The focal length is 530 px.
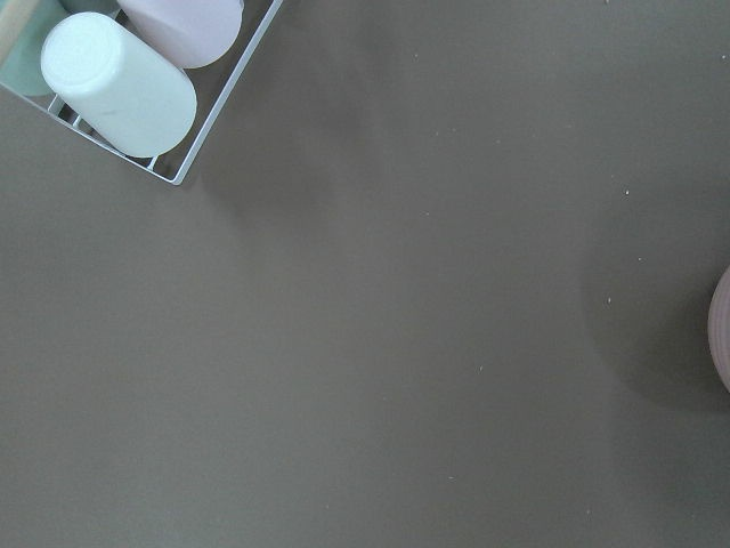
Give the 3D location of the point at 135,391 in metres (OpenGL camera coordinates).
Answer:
(-0.205, -0.101, -0.473)

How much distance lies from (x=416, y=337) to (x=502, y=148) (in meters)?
0.187

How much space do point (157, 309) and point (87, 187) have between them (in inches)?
5.06

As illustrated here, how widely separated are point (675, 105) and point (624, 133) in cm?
5.4

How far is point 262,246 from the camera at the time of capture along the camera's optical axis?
0.477 m

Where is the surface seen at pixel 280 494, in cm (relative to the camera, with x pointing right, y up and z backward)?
(-7.6, -19.2, -46.9)

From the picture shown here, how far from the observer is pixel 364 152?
0.480 metres

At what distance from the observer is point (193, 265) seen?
0.477 meters

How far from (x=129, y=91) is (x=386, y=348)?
28.3cm

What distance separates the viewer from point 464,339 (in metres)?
0.474

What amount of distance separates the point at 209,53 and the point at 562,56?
31.1 centimetres

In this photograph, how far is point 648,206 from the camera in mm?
478

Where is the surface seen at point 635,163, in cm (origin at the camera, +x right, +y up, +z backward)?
(24.4, 10.2, -47.9)

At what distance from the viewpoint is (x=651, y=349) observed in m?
0.473

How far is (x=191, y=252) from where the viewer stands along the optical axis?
0.477 metres

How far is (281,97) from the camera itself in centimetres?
48.2

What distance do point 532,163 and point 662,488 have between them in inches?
12.22

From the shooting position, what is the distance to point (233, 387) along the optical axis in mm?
472
